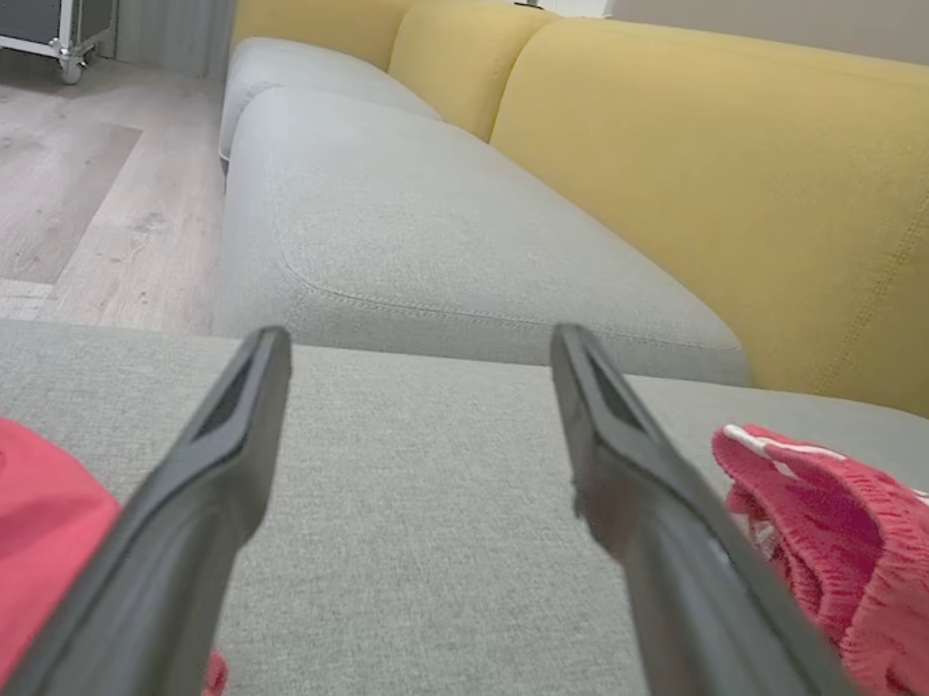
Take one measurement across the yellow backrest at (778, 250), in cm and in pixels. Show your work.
Actual span ≈ 42.6 cm
Edges: (752, 371), (823, 51)
Span in pixels = √((823 - 752)² + (371 - 51)²) = 328 px
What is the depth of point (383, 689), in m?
0.20
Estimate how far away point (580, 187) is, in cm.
123.1
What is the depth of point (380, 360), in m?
0.40
